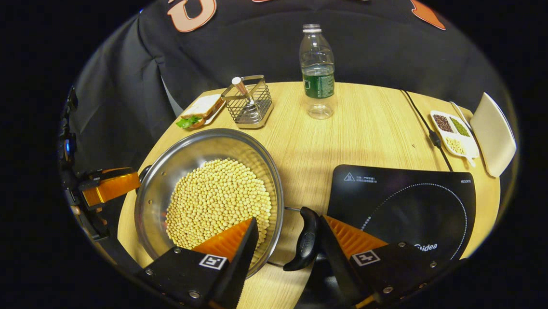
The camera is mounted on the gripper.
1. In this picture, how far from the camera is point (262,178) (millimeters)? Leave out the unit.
207
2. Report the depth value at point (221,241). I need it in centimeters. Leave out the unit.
9.2
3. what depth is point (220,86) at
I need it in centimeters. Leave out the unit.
53.6
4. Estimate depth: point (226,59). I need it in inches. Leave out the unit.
16.7
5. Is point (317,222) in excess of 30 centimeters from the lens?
Nope.
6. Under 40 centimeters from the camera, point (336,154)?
Yep.
